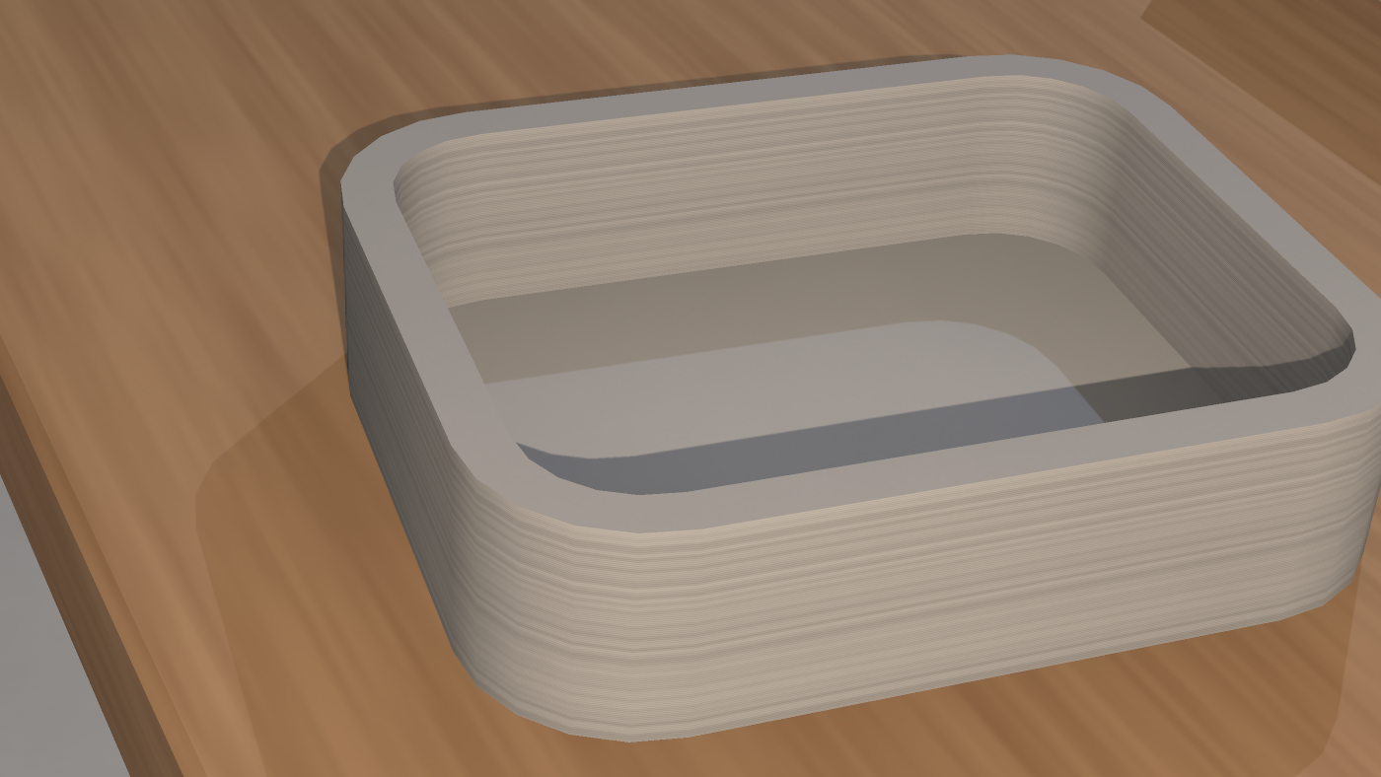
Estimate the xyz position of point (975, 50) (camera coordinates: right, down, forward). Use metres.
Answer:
(0.053, -0.063, 0.444)

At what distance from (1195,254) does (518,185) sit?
0.099 metres

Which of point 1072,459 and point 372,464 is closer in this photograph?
point 1072,459

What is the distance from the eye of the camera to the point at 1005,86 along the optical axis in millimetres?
366

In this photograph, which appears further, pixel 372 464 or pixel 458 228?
pixel 458 228

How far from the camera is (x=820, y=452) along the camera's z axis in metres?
0.328

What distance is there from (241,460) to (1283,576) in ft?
0.457

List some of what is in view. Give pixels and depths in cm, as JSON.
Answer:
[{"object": "tray", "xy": [842, 344], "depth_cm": 35.1}]

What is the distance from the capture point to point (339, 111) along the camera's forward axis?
1.349 ft

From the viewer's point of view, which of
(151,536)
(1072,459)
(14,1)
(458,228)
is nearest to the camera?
(1072,459)

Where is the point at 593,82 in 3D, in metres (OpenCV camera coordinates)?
(-0.017, -0.055, 0.425)

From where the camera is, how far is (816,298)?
1.186 ft

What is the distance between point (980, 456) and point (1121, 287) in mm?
96

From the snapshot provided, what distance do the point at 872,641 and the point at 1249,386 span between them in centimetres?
8.3

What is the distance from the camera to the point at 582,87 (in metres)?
0.424

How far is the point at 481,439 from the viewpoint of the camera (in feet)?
0.911

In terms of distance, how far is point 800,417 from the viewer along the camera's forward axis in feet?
1.097

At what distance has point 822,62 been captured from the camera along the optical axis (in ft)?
1.433
